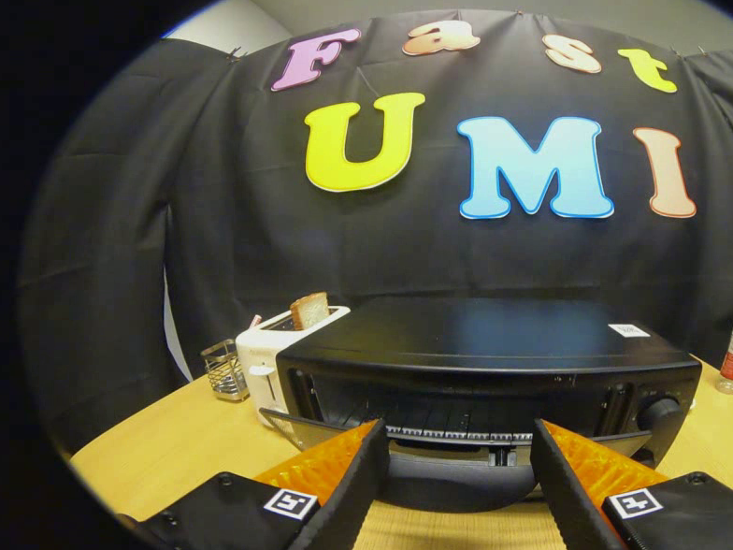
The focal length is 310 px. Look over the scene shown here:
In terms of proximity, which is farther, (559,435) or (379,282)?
(379,282)

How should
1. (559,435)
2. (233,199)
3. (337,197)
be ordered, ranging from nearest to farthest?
(559,435), (337,197), (233,199)

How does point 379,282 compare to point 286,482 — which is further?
point 379,282

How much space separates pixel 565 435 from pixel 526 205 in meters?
0.616

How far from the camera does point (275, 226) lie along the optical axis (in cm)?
77.4

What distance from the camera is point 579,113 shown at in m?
0.534

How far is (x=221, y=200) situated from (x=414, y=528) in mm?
951

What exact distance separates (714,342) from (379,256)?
943 millimetres

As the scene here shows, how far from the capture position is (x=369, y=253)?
70.3cm

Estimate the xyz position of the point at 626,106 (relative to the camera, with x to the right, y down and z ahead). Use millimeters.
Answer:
(619, -580, 479)

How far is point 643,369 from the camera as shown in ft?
0.414

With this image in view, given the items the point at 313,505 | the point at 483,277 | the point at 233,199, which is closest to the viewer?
the point at 313,505

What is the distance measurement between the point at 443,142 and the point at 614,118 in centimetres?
46.7

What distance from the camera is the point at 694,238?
0.431 m

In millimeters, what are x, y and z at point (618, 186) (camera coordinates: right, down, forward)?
(553, -267, 509)

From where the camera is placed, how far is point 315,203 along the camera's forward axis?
74.2 cm

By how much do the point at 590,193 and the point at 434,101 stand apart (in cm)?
46.7

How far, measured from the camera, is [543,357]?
0.172m

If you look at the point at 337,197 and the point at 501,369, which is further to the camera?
the point at 337,197

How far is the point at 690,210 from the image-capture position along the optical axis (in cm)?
43.0

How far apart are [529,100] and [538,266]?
0.500m

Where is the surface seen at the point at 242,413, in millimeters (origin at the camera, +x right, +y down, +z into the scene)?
(-233, 250, 446)

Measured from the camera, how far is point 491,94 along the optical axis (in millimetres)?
610
